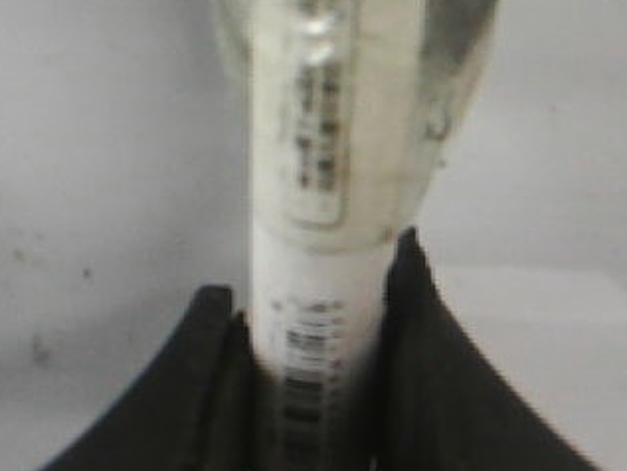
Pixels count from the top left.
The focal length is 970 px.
is the point at [406, 240] further away than 30 centimetres from cam -> No.
Could you estimate how far the point at [279, 458] is from the camera? Use centimetres. -> 11.9 centimetres.
Determine whether the point at [580, 398] is positioned farther from the camera than the point at [325, 36]. -> Yes.
Am I right that the point at [101, 448] is closer to the camera than the point at [119, 384], or not? -> Yes.
What's the distance from my viewpoint to the point at [10, 266]? Use centimetres. -> 13.4 centimetres.
What's the straight distance from the point at [101, 448] over to the point at [279, 458]? Use centimetres. -> 3.8 centimetres.
